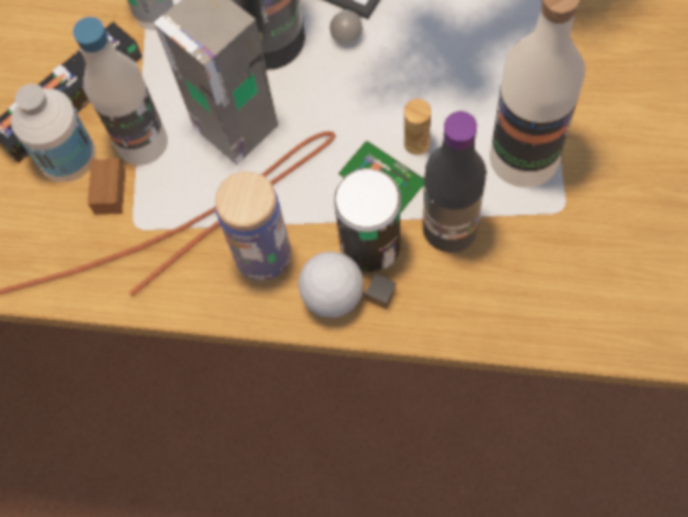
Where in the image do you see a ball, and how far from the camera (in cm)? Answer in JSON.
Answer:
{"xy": [345, 28], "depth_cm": 119.5}

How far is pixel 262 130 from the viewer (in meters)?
1.169

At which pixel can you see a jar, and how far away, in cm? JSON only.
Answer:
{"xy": [253, 225], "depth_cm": 99.5}

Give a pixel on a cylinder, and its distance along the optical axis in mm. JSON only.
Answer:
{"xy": [417, 126], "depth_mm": 1108}

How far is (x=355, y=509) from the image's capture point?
6.246ft

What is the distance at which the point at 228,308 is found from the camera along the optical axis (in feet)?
3.677

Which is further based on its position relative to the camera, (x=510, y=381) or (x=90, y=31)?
(x=510, y=381)

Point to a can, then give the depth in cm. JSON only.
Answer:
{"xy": [369, 218], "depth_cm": 101.6}

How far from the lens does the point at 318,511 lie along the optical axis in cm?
190.6

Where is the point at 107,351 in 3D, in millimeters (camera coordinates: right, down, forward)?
(-453, 177, 2031)

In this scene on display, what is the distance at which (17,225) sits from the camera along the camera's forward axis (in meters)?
1.168

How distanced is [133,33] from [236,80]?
268 mm

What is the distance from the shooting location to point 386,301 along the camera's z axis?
1090 millimetres

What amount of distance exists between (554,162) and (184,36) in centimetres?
41.0

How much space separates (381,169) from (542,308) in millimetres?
232

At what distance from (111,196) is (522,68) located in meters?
0.465

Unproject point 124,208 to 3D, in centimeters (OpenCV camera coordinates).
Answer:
(-24.4, -5.6, 116.9)

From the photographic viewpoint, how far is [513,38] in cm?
122.1

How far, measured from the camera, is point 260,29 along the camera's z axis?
3.744 feet
